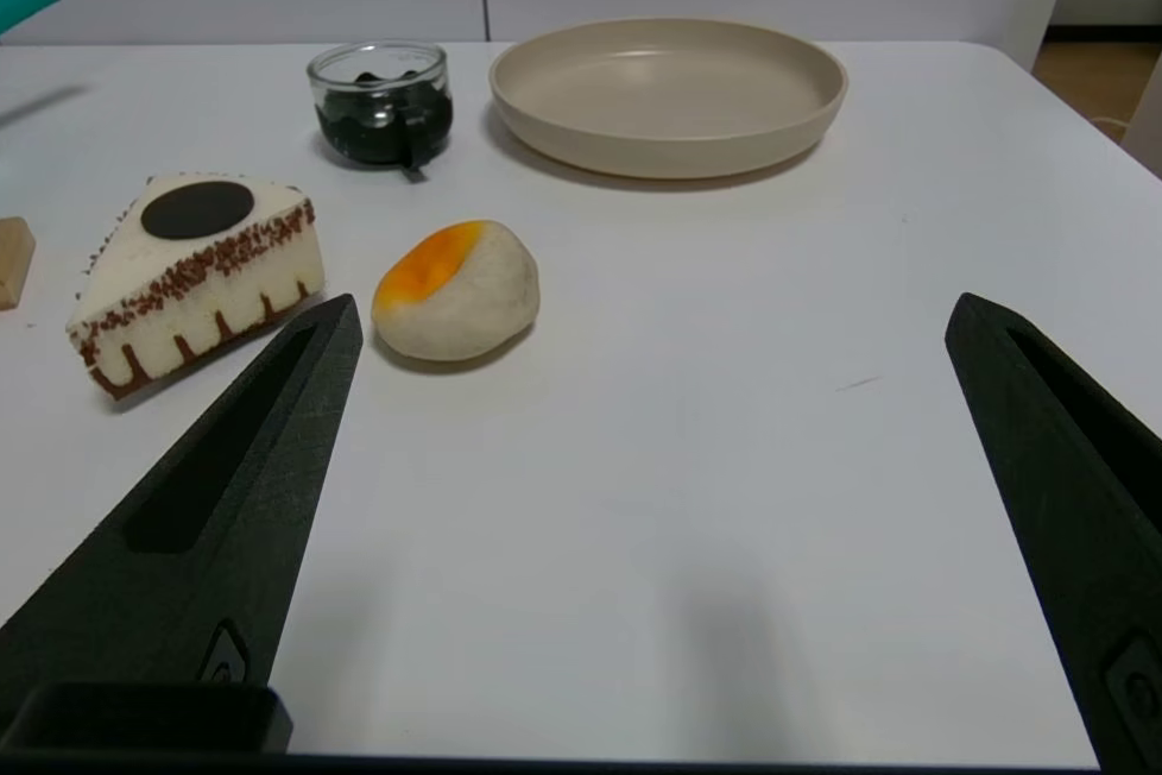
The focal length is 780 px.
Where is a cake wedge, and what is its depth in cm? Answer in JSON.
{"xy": [195, 264], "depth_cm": 27.4}
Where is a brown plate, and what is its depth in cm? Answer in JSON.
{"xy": [668, 94], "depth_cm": 51.4}
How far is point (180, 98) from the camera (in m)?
0.52
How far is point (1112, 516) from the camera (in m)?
0.08
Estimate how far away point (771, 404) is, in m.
0.28
